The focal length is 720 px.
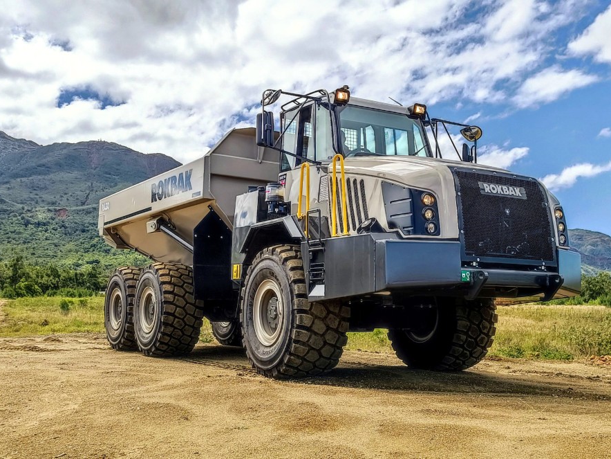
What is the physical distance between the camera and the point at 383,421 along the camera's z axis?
5.45 metres

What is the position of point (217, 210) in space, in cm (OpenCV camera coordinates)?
(-134, -30, 1103)

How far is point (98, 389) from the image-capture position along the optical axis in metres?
7.54

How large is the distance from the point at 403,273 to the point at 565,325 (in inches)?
471

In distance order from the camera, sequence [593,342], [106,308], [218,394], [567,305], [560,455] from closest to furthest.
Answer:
[560,455] → [218,394] → [593,342] → [106,308] → [567,305]

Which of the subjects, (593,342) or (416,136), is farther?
(593,342)

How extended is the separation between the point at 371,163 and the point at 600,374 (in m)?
4.42

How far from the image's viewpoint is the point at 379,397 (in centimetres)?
677

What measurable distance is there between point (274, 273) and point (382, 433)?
3629 millimetres

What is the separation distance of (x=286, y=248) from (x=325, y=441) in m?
3.75

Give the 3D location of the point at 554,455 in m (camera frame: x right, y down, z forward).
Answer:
(1.51, 1.37, 4.26)

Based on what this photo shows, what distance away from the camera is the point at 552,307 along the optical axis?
103ft

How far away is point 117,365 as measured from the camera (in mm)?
10385

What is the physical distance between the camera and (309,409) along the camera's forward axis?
603 centimetres

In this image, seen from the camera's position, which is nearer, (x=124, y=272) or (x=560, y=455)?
(x=560, y=455)

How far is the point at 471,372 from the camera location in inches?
379

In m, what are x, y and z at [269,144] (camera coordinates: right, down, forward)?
(-0.42, -1.02, 8.60)

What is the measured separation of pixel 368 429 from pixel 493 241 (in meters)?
2.81

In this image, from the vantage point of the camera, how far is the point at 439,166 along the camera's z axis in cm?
728

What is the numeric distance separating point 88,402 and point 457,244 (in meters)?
3.75

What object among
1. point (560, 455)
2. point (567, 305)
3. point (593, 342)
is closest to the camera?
point (560, 455)

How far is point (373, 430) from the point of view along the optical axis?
5.12m

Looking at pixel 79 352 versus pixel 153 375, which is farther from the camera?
pixel 79 352
